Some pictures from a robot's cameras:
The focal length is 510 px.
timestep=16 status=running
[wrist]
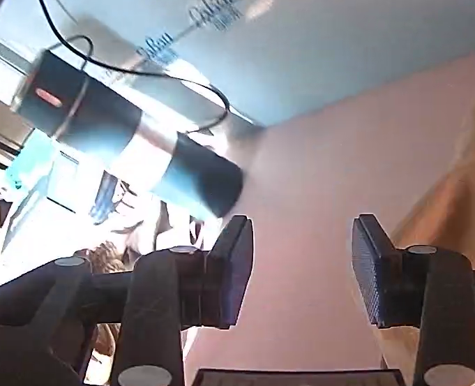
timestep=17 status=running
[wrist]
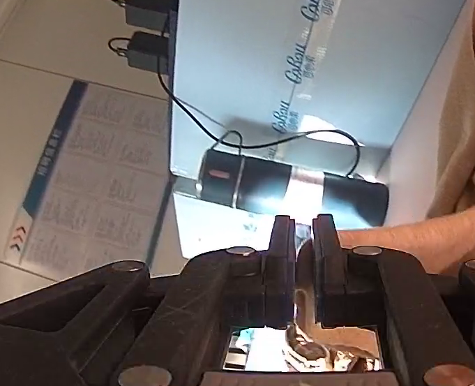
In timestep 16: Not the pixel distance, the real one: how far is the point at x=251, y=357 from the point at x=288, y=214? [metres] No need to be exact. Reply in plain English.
Estimated: 0.12 m.

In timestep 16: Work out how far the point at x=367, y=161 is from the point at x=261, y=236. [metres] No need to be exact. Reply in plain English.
~0.12 m

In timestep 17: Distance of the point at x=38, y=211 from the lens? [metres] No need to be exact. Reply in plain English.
Close to 2.64 m.

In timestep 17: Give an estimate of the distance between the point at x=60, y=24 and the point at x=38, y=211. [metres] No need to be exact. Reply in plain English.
Somewhere around 1.26 m.

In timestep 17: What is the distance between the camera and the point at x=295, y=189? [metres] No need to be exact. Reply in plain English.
The depth is 0.60 m.

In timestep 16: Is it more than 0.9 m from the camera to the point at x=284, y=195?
No.

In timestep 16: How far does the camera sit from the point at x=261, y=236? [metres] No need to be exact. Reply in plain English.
The depth is 0.45 m.

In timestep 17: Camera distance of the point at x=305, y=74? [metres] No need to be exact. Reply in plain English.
It's about 0.55 m away.

